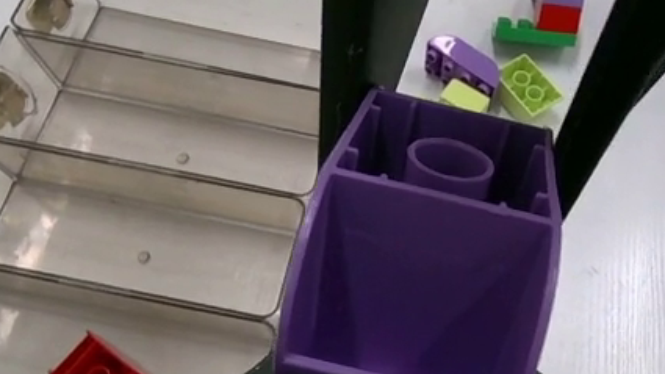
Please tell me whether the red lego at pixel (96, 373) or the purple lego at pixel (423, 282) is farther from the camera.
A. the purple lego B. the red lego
B
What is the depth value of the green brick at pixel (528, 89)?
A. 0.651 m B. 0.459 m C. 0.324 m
B
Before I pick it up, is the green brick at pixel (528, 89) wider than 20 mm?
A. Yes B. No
A
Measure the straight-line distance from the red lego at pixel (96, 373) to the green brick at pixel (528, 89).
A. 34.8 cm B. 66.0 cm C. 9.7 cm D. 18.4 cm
A
